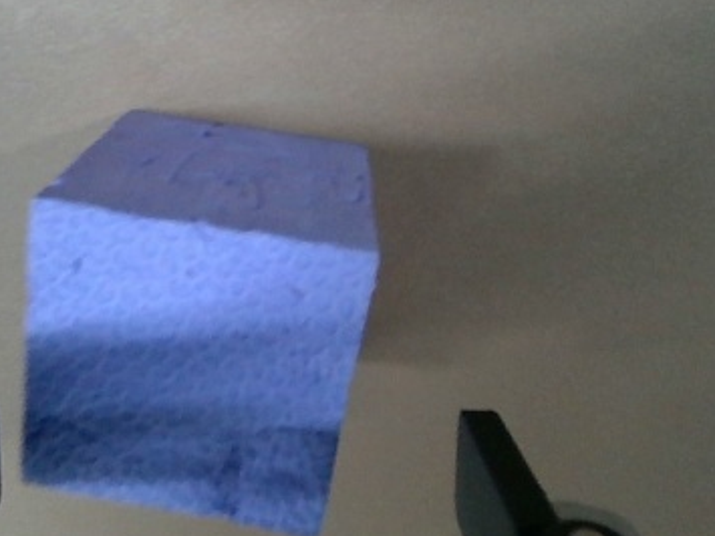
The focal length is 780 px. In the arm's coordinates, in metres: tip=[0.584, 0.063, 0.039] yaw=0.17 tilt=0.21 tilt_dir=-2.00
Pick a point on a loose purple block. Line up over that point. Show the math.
Loose purple block: pixel (202, 325)
Spot straight below the gripper: (229, 449)
Gap right in the image ≈ 0.001 m
Gap up in the image ≈ 0.038 m
Image right, in the arm's axes = (cos(yaw), sin(yaw)) = (cos(0.17), sin(0.17)) = (0.986, 0.169)
Image up, in the arm's axes = (-sin(yaw), cos(yaw)) = (-0.169, 0.986)
Move = gap right × image right + gap up × image up = 0.001 × (0.986, 0.169) + 0.038 × (-0.169, 0.986) = (-0.005, 0.038) m
Goal = tip + move = (0.584, 0.063) + (-0.005, 0.038) = (0.579, 0.101) m
Distance to move = √((-0.005)² + 0.038²) = 0.038 m
Lined up to begin with (within 0.02 m)? 0.038 ≥ 0.02, so no
